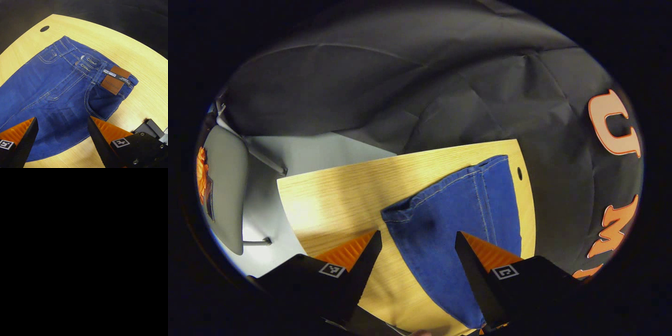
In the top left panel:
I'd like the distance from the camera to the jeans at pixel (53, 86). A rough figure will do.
9 inches

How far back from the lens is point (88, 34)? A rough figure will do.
12 inches

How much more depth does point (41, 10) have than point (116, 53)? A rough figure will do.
5 inches

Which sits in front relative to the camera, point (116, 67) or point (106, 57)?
Point (116, 67)

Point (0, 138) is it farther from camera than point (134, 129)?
No

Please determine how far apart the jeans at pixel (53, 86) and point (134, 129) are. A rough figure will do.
9 inches

